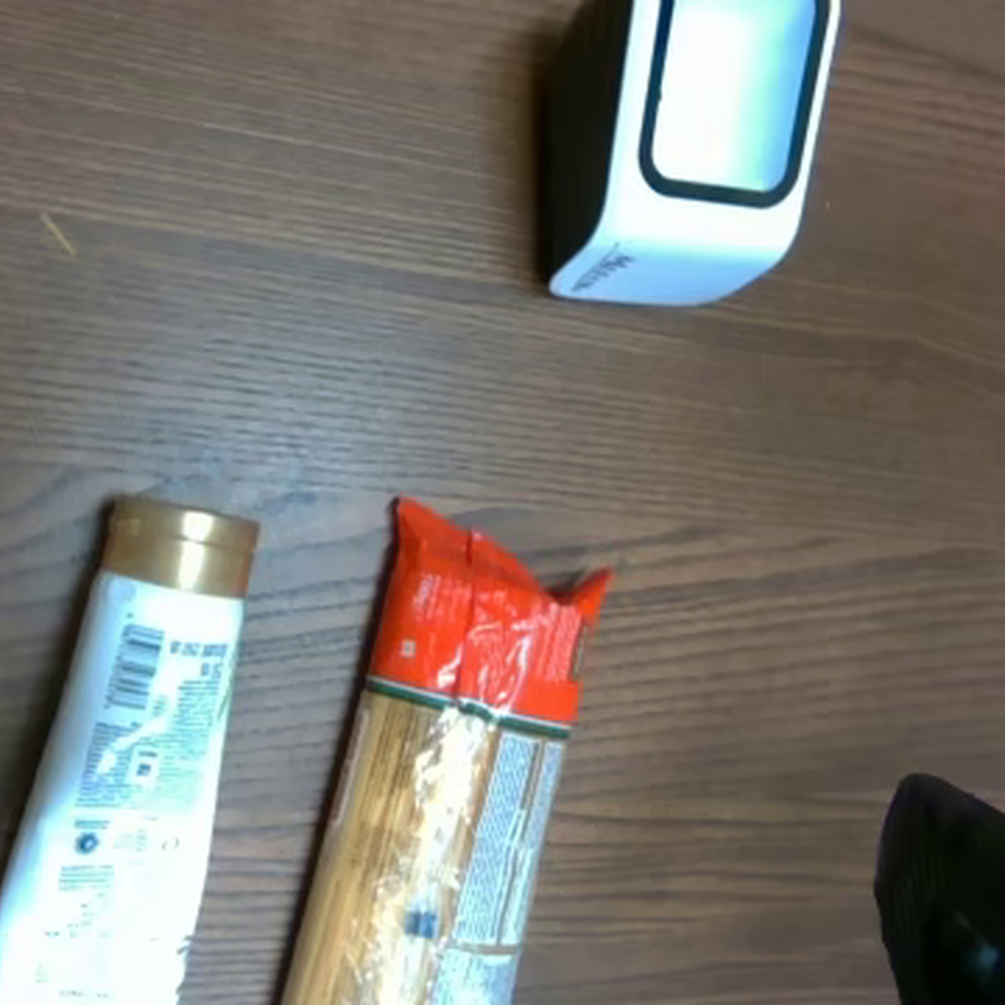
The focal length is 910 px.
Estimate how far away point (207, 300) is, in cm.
33.8
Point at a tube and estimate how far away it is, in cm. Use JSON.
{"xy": [99, 894], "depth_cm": 28.5}
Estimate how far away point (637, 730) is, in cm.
39.0
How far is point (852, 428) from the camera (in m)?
0.440
